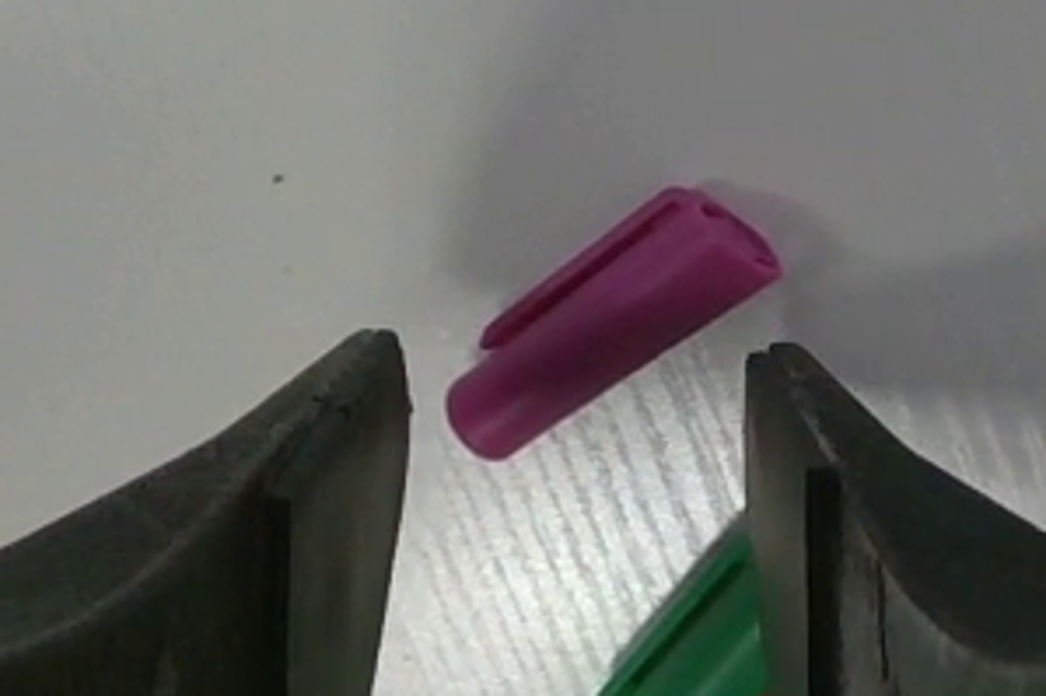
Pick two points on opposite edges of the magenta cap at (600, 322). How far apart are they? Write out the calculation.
True span: about 1.4 cm
Endpoints: (563, 266), (631, 368)
Span in pixels = sqrt((631 - 563)^2 + (368 - 266)^2) = 123 px
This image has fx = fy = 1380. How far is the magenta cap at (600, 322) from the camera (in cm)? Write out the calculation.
Distance = focal length * true span / span in pixels = 1380 * 1.4 / 123 = 15.7 cm
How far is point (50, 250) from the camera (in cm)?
17.5
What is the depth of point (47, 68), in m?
0.168
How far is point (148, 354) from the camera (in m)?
0.176
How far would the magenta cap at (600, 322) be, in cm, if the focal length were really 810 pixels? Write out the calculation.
Distance = focal length * true span / span in pixels = 810 * 1.4 / 123 = 9.2 cm
